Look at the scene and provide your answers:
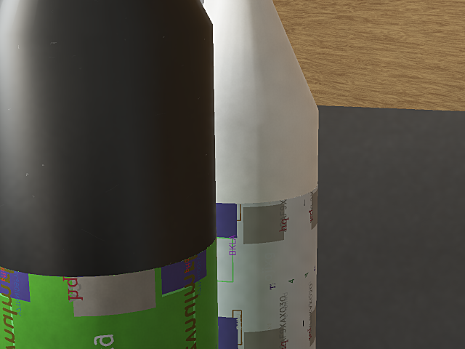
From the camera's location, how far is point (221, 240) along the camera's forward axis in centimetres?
37.9

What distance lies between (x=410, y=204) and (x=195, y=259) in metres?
0.66

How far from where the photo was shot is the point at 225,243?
1.244 ft

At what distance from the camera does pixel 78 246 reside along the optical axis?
26.9cm

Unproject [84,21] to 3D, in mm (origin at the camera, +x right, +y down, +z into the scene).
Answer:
(-45, -47, 255)

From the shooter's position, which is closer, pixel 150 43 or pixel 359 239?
pixel 150 43

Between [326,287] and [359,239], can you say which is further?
[359,239]

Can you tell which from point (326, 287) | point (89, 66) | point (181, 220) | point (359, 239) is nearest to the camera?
point (89, 66)

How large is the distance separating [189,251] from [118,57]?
0.239 feet

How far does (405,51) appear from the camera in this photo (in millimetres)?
3344

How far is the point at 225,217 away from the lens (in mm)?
376

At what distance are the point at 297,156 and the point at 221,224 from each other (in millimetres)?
46

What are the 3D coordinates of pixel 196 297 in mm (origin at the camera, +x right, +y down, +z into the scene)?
(-13, 43, 295)

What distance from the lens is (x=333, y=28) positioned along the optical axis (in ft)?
12.15

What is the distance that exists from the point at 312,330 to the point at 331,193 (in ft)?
1.85

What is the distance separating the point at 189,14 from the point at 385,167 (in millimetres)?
844

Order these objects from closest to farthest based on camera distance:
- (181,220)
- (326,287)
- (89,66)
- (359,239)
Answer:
(89,66), (181,220), (326,287), (359,239)

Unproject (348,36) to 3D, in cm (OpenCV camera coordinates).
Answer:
(50.2, -59.7, 362.4)

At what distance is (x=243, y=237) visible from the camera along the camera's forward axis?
1.240ft

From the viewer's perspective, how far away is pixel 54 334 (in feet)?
0.91

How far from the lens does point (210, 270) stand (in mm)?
303

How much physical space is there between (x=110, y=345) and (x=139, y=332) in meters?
0.01

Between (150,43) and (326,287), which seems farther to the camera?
(326,287)
